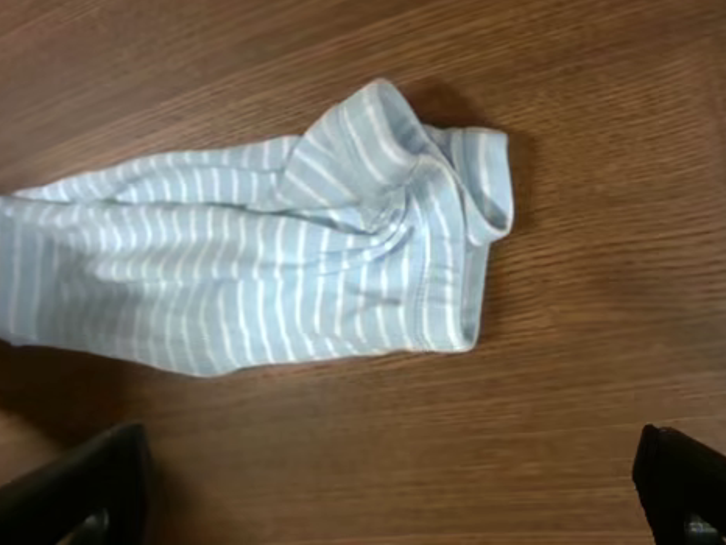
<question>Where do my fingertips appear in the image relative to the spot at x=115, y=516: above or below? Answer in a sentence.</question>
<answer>The fingertips appear above the spot at x=115, y=516 in the image.</answer>
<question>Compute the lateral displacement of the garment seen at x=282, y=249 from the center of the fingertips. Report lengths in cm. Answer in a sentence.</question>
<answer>Measured left/right from the fingertips, the garment seen at x=282, y=249 sits 6 centimeters to the left.</answer>
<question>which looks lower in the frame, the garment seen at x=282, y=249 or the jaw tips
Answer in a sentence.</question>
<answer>The jaw tips are lower in the frame.</answer>
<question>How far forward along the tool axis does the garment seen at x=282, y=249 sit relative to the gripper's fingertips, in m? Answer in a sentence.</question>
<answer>Along the gripper's pointing direction, the garment seen at x=282, y=249 lies ahead of the fingertips by 0.14 meters.</answer>
